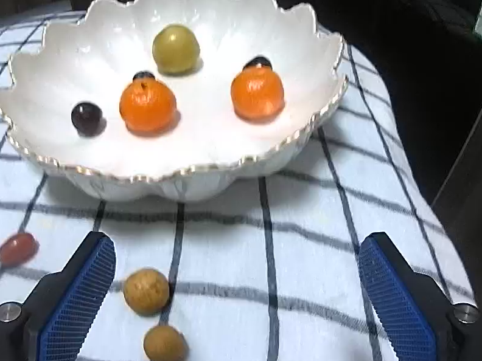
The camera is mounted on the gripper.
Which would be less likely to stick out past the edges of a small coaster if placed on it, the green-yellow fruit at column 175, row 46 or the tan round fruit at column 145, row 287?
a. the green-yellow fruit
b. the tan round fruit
b
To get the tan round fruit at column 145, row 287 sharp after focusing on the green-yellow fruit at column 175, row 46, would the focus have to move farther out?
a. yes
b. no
b
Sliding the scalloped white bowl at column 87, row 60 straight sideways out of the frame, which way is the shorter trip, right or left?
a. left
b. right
a
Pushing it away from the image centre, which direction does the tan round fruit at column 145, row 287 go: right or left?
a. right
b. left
b
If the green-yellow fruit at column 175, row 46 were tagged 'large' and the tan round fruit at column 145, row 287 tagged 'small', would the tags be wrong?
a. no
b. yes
a
